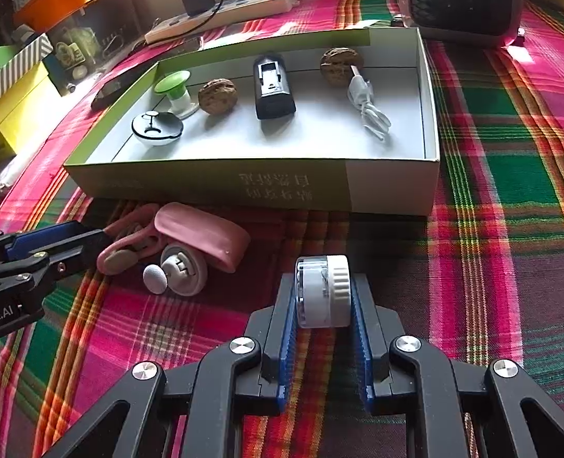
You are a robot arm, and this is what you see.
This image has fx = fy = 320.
How far does the point at (213, 253) lie from the point of view of this shot, in centimetres?

13.6 cm from the camera.

camera to the point at (178, 364) distance pls
[centimetres]

13.1 cm from the camera.

Compute the norm of the vector from the point at (420, 289) to the point at (82, 280). [centimetres]

I'd say 19.5 cm.

Checking: how far is the point at (420, 289) from my camera right now, in centimetres?

Maybe 12.2 cm.

the point at (215, 353) further than 10 cm from cam
Reply YES or NO.

NO

Compared with the point at (82, 280), is the point at (284, 442) farther from the camera? Reply YES or NO.

NO

What's the depth of the point at (257, 437) in this frame, in centimetres?

Roughly 10.5 cm from the viewpoint.

